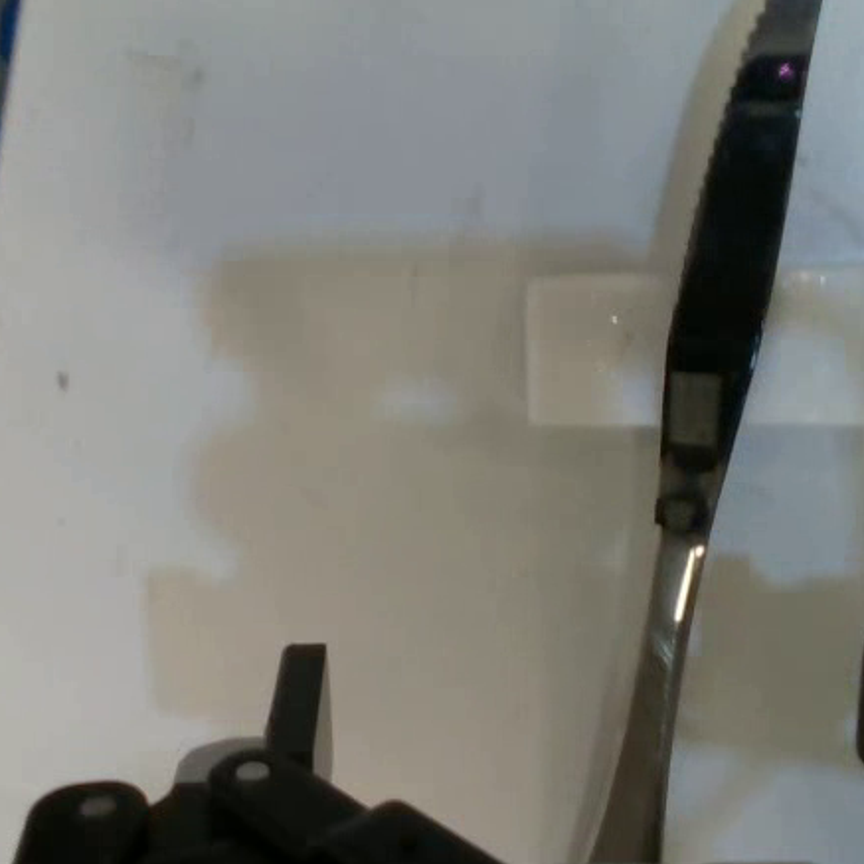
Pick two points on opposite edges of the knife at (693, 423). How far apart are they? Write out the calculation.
Real size ≈ 1.5 cm
Endpoints: (660, 417), (736, 432)
Size in the image = sqrt((736 - 660)^2 + (432 - 417)^2) = 77 px
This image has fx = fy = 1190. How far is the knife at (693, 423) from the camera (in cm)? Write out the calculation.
Depth = focal length * real size / size in the image = 1190 * 1.5 / 77 = 23.2 cm
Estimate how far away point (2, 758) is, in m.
0.314
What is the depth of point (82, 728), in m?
0.307
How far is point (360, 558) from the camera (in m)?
0.281
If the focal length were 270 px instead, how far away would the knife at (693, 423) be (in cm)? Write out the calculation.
Depth = focal length * real size / size in the image = 270 * 1.5 / 77 = 5.3 cm
